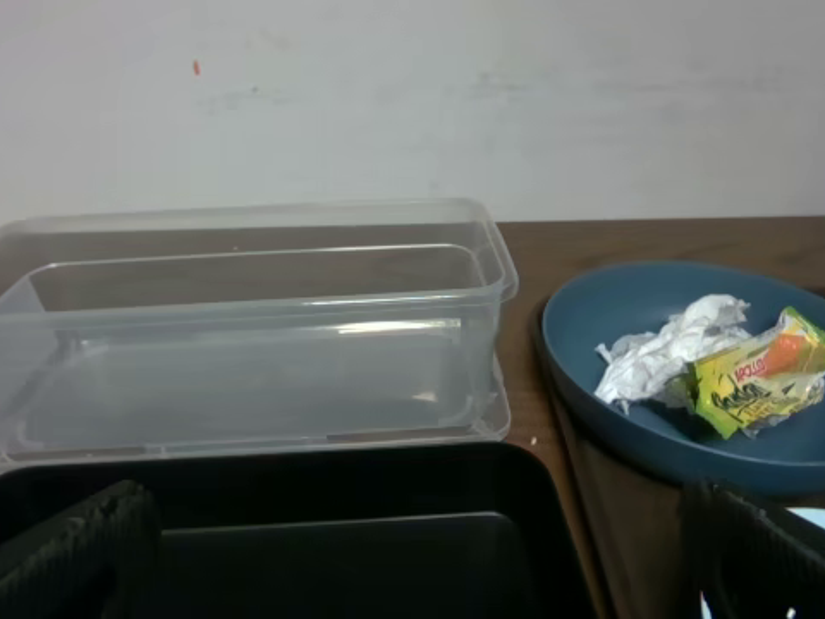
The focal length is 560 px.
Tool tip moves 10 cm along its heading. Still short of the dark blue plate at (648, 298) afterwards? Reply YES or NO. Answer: YES
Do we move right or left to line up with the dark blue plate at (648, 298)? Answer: Right
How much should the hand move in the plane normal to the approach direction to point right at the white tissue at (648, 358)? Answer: 14.4 cm to the right / 10.5 cm down
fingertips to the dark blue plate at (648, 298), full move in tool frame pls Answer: 17.4 cm to the right / 10.2 cm down / 30.7 cm forward
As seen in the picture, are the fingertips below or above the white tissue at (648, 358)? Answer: Below
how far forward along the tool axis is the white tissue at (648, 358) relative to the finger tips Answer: About 22.4 cm
